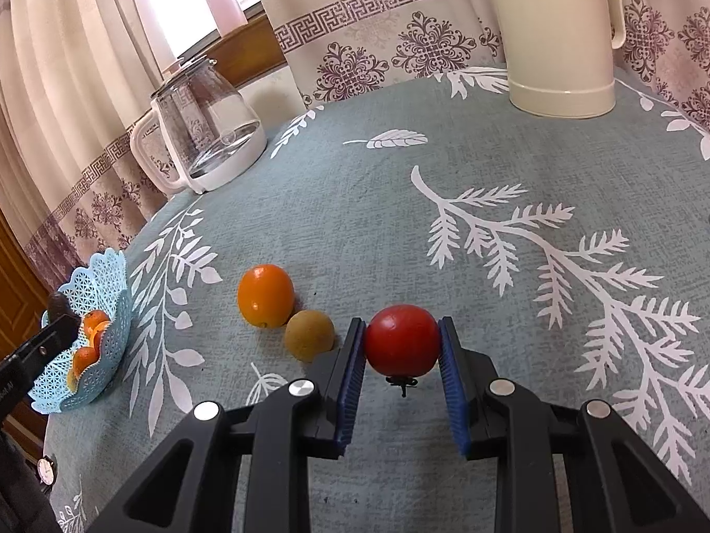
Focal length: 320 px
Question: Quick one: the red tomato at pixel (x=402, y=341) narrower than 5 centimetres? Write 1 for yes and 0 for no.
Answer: 1

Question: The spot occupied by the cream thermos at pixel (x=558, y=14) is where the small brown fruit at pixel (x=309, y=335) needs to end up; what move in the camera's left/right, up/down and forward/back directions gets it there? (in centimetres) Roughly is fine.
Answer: 19 centimetres right; 25 centimetres up; 5 centimetres forward

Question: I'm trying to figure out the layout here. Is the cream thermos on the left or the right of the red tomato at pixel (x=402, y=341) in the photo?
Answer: right

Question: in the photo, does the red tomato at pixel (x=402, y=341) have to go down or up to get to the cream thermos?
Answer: up

